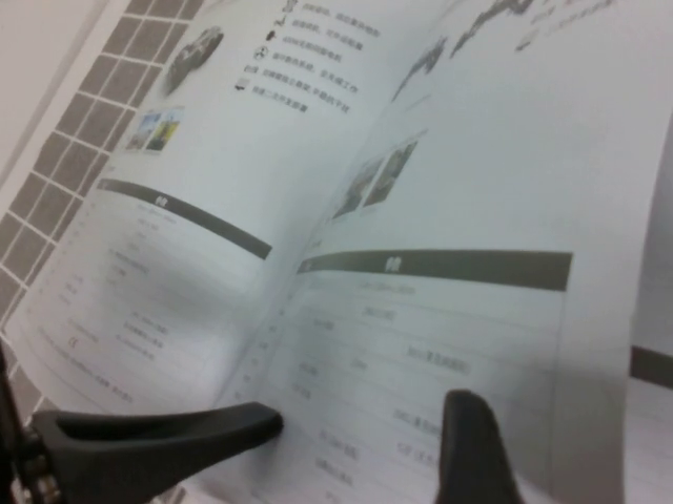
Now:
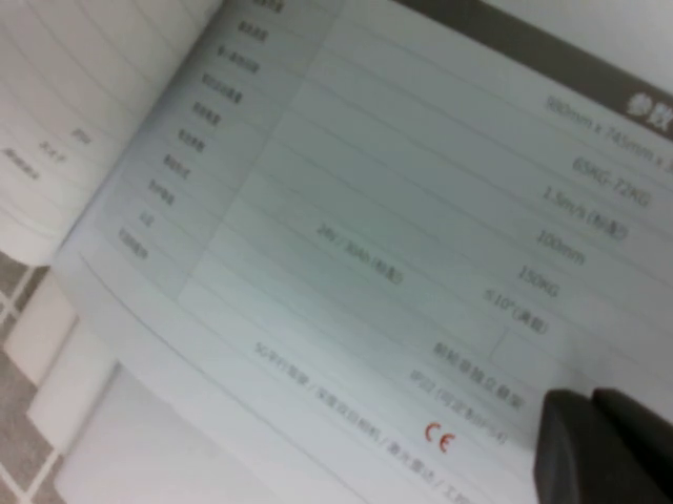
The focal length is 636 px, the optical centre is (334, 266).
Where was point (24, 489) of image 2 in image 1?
out of view
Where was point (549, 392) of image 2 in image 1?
on the gripper
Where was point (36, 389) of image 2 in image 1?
out of view
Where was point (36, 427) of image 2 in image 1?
out of view
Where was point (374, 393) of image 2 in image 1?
out of view
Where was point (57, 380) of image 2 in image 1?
out of view
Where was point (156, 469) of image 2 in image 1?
out of view
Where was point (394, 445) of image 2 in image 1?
out of view
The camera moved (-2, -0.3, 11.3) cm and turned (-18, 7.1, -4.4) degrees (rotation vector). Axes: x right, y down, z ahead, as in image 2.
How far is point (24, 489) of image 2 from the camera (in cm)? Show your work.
In image 1: out of view, so can't triangulate
Estimated depth ≈ 19.8 cm
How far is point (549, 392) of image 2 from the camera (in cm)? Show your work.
In image 1: it moves with the camera, so can't triangulate
Estimated depth ≈ 11.4 cm
